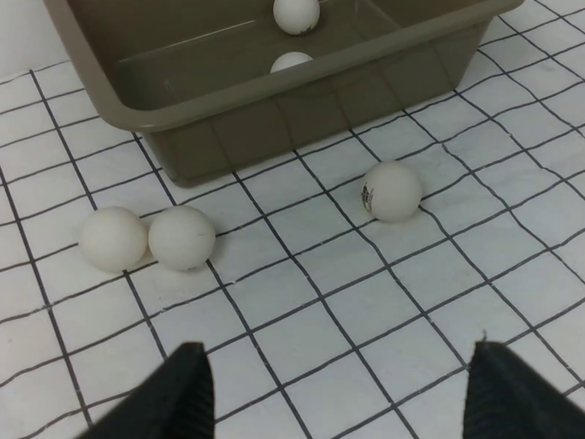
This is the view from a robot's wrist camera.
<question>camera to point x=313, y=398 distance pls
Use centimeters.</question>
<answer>It's about 36.6 centimeters away.</answer>
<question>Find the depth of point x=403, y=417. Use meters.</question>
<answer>Close to 0.355 meters.</answer>
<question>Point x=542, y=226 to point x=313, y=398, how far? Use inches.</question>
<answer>Estimated: 7.8 inches.</answer>
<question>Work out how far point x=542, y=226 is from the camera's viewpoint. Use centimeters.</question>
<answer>44.3 centimeters, roughly.</answer>
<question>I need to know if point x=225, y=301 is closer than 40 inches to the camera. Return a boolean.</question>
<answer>True</answer>
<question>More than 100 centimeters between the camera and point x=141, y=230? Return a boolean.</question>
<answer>False</answer>
